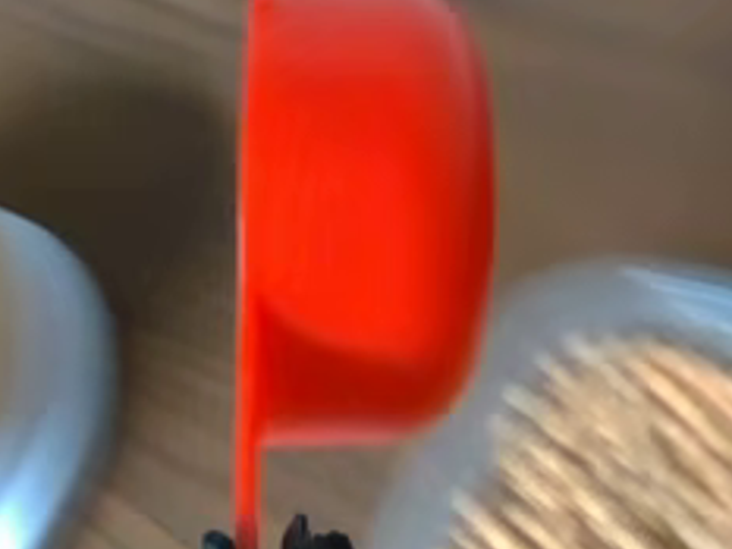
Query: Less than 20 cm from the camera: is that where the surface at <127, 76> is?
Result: no
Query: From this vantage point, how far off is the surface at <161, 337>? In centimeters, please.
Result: 35.2
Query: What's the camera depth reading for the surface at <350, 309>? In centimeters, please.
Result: 10.6
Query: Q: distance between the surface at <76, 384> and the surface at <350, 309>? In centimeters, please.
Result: 24.5
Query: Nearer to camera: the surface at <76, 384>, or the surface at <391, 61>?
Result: surface at <391, 61>
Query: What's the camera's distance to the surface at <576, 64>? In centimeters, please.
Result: 33.4
